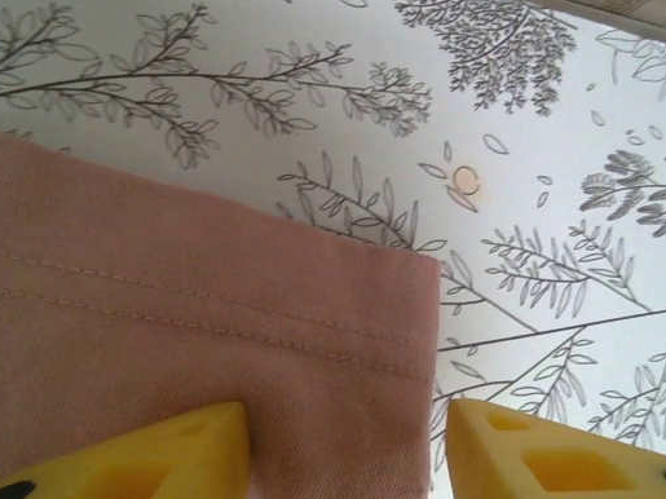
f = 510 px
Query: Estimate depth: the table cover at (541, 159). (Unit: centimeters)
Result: approximately 13.4 cm
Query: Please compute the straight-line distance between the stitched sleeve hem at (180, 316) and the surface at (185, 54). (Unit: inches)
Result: approximately 2.1 in
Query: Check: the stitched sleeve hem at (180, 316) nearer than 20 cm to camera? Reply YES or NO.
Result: YES
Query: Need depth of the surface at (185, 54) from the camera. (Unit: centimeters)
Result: approximately 10.1 cm
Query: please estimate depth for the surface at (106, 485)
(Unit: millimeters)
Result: approximately 70 mm
